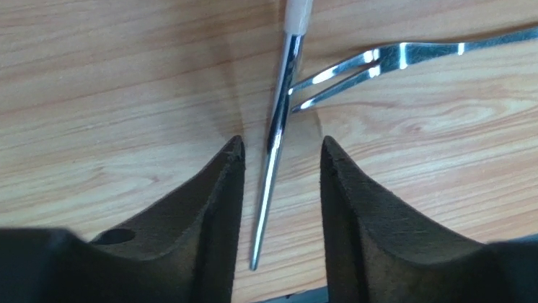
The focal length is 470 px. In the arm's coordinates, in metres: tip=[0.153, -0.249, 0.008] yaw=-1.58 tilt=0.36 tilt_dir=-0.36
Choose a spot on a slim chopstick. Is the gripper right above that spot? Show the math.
Slim chopstick: at (284, 93)
Where the gripper would land: (281, 141)
Error right in the image ~ 0.001 m
Error up in the image ~ 0.019 m
Image right, in the arm's axes = (cos(yaw), sin(yaw)) = (cos(-1.58), sin(-1.58)) = (-0.009, -1.000)
Image up, in the arm's axes = (-sin(yaw), cos(yaw)) = (1.000, -0.009)
Move = error right * image right + error up * image up = 0.001 * (-0.009, -1.000) + 0.019 * (1.000, -0.009) = (0.019, -0.001) m
Goal = tip + move = (0.153, -0.249) + (0.019, -0.001) = (0.172, -0.250) m
Length of the move = sqrt(0.019**2 + (-0.001)**2) = 0.019 m
Lined up (within 0.02 m)? 0.019 < 0.02, so yes
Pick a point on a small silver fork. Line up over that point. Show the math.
Small silver fork: at (466, 47)
Where the gripper would land: (281, 141)
Error right in the image ~ 0.056 m
Error up in the image ~ 0.032 m
Image right, in the arm's axes = (cos(yaw), sin(yaw)) = (cos(-1.58), sin(-1.58)) = (-0.009, -1.000)
Image up, in the arm's axes = (-sin(yaw), cos(yaw)) = (1.000, -0.009)
Move = error right * image right + error up * image up = 0.056 * (-0.009, -1.000) + 0.032 * (1.000, -0.009) = (0.031, -0.056) m
Goal = tip + move = (0.153, -0.249) + (0.031, -0.056) = (0.184, -0.305) m
Length of the move = sqrt(0.031**2 + (-0.056)**2) = 0.064 m
Lined up before the move (within 0.02 m)? 0.064 >= 0.02, so no
